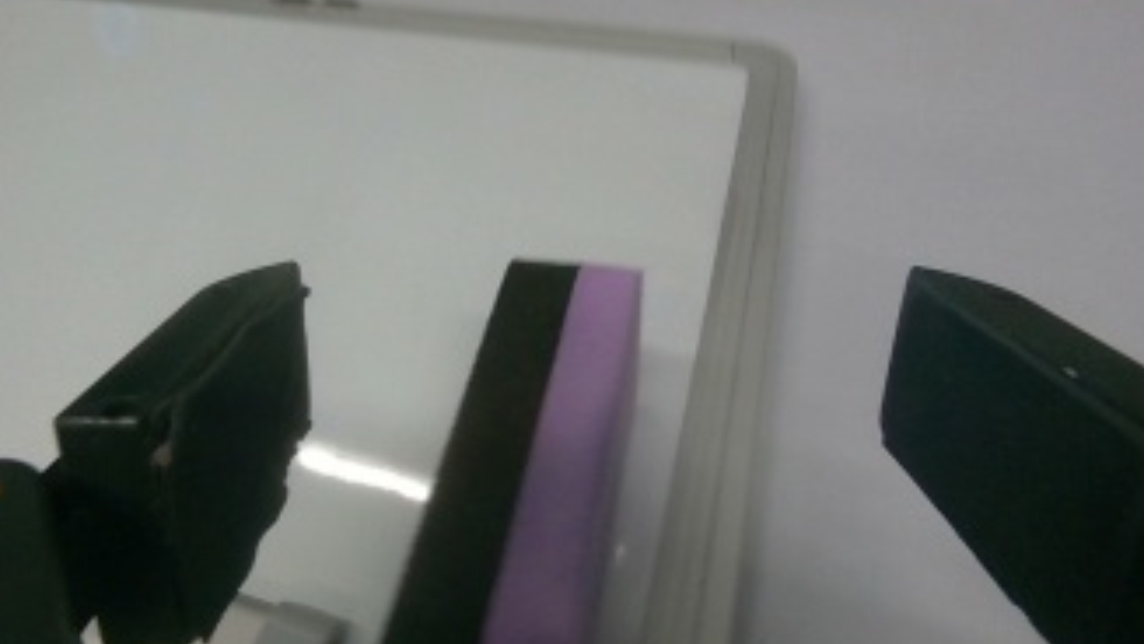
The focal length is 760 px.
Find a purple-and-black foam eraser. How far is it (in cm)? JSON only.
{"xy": [502, 582], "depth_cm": 11.8}
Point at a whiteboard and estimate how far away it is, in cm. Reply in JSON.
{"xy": [71, 145], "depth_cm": 28.9}
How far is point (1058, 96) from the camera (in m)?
0.283
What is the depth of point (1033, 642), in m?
0.157
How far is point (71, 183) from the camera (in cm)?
27.3
